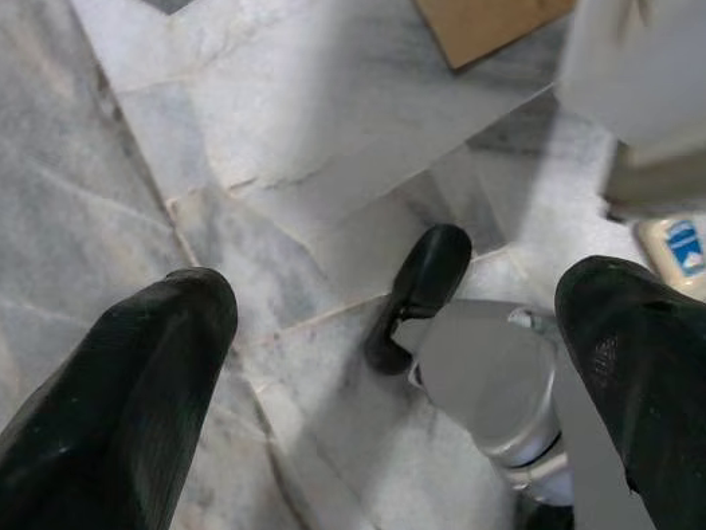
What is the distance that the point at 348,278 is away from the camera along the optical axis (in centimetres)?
65.3

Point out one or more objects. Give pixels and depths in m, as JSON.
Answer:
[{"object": "floor", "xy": [106, 181], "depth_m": 0.647}]

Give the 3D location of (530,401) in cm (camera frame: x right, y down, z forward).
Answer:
(9.1, 7.0, 27.8)

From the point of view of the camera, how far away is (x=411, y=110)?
64.0 cm

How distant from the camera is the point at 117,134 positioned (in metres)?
0.645

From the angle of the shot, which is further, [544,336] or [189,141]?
[189,141]

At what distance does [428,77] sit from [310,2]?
6.50 inches

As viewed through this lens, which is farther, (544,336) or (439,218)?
(439,218)

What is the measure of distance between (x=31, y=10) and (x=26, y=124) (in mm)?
133

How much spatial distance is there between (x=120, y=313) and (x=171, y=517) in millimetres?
30

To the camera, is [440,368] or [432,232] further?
[432,232]

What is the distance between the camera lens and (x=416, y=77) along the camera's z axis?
639mm

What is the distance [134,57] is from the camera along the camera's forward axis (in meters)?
0.642

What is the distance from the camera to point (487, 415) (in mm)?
299

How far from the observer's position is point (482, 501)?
0.664 metres

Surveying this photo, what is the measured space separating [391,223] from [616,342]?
0.570 metres

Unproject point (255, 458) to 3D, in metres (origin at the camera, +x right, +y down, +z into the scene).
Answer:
(-0.119, 0.235, 0.665)

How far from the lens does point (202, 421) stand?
93mm
